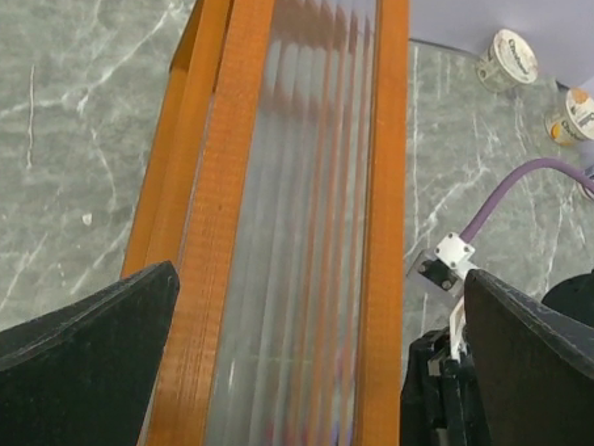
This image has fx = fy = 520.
In the real scene, the spot at pixel 361,66 and the spot at pixel 505,346 are separated by 0.214 metres, point to point.
The distance from the camera to the spot at pixel 445,343 is 0.335 metres.
Looking through the camera, the spot at pixel 417,272 is about 0.337 metres away.
The distance between the lens and the spot at pixel 505,346 is 0.109 metres.
As far as I can tell, the spot at pixel 344,163 is 0.265 metres from the camera.
